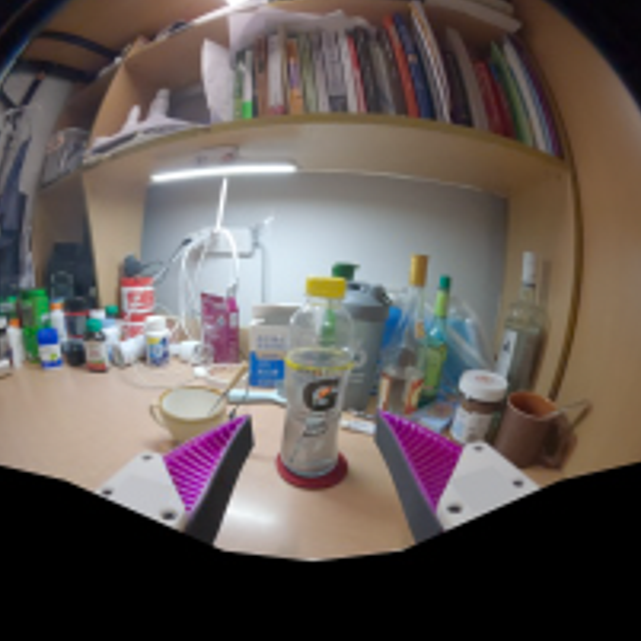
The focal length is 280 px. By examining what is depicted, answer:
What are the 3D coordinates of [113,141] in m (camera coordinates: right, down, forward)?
(-0.332, -0.281, 0.273)

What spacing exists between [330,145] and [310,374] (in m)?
0.373

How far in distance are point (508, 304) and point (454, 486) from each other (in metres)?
0.639

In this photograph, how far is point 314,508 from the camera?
259 millimetres

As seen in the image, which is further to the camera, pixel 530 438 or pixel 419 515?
pixel 530 438

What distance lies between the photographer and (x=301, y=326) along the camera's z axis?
27.9 centimetres

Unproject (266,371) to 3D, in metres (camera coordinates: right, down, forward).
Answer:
(-0.108, 0.103, 0.547)

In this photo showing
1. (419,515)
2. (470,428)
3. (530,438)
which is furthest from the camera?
(470,428)

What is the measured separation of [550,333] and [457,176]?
362 millimetres

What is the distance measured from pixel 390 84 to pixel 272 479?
2.018 ft

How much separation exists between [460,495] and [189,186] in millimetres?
961

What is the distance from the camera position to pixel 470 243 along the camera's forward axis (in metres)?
0.689

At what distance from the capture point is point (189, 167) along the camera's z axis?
16.91 inches

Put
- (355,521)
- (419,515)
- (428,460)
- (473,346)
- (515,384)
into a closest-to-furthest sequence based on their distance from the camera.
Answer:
(419,515) < (428,460) < (355,521) < (515,384) < (473,346)

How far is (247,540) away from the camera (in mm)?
199

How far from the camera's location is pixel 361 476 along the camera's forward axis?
0.318m

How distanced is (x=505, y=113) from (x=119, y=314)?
103.1cm

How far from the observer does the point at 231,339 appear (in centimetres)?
62.0

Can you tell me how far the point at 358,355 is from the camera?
45.6 cm

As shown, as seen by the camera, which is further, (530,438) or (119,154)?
(119,154)

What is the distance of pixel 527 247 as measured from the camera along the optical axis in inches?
17.60

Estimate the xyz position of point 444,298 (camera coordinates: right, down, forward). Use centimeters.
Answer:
(22.8, -3.9, 47.3)
